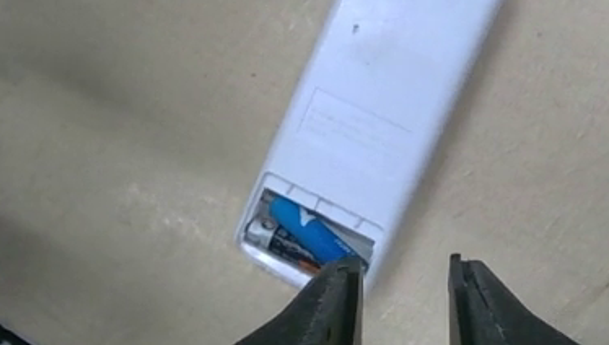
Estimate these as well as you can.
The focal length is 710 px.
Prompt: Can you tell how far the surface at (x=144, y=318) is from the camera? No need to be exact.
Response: 29cm from the camera.

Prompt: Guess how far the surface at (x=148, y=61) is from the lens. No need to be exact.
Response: Its depth is about 29cm.

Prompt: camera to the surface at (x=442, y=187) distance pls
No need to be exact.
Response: Roughly 25cm from the viewpoint.

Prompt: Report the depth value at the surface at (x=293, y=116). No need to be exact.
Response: The camera is 25cm from the surface at (x=293, y=116).

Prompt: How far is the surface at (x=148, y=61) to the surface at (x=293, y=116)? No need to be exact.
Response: About 7cm, straight-line.

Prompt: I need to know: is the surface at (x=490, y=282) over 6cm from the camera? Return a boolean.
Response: true

